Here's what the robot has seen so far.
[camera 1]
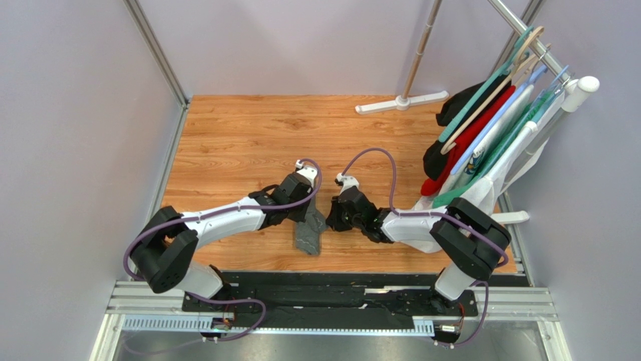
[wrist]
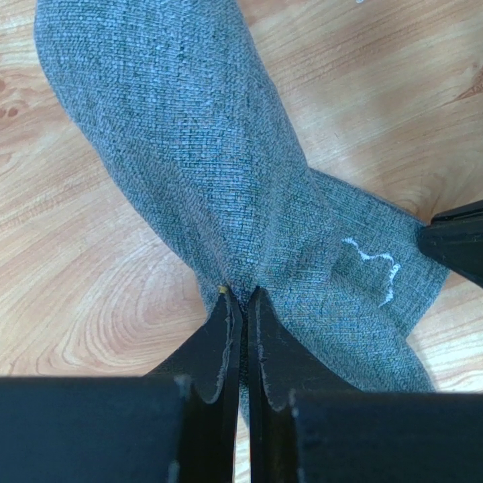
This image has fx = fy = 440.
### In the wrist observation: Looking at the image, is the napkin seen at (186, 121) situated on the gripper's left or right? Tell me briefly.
Hmm, left.

